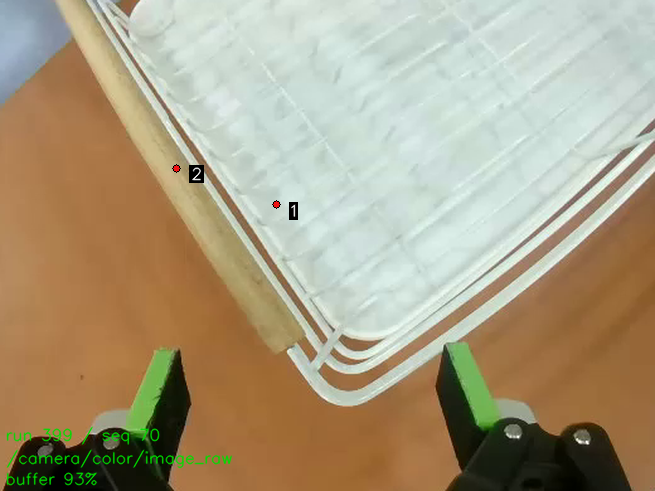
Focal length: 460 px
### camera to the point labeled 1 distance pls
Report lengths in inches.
About 11.5 inches.

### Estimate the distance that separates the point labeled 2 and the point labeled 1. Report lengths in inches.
About 5.1 inches.

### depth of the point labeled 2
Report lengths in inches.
About 6.5 inches.

